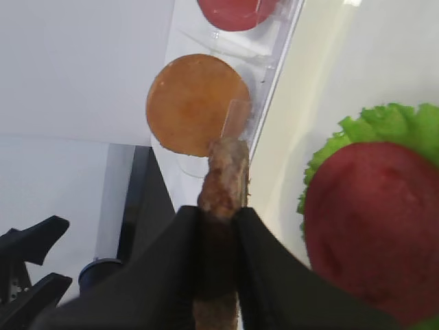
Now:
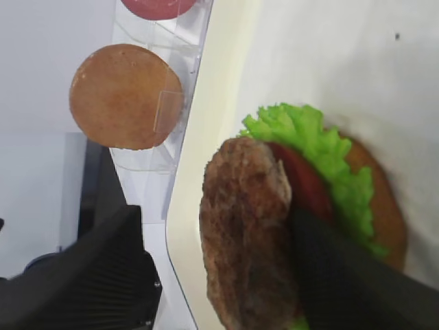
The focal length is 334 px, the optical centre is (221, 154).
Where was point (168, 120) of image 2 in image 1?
[235, 129]
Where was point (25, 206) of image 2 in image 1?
[67, 215]
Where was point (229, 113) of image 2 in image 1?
[306, 120]
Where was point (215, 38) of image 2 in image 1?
[299, 46]
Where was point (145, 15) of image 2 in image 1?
[221, 26]
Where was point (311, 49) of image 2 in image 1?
[412, 53]
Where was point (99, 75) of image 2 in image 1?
[175, 83]
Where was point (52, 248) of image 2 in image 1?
[88, 258]
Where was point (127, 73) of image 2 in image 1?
[201, 82]
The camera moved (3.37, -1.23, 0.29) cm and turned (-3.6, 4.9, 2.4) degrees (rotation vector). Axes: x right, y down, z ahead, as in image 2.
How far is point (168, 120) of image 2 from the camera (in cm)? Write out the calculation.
Match in image 1: (235, 129)
Lens distortion: small
With the camera's turn undone = (235, 129) rotated by (3.6, -4.9, -2.4) degrees = (205, 108)
Disparity in x = 205 - 168 = 37 px
Pixels from centre = 205 - 221 = -16 px
Depth = (focal length · move right - pixels from centre · move ahead) / disparity = (334 · 3.37 - (-16) · 0.29) / 37 = (1125.58 - (-4.64)) / 37 = 1130.22 / 37 = 30.5 cm
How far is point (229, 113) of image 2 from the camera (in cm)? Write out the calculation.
Match in image 1: (306, 120)
Lens distortion: small
With the camera's turn undone = (306, 120) rotated by (3.6, -4.9, -2.4) degrees = (275, 97)
Disparity in x = 275 - 229 = 46 px
Pixels from centre = 275 - 221 = 54 px
Depth = (focal length · move right - pixels from centre · move ahead) / disparity = (334 · 3.37 - 54 · 0.29) / 46 = (1125.58 - 15.66) / 46 = 1109.92 / 46 = 24.1 cm
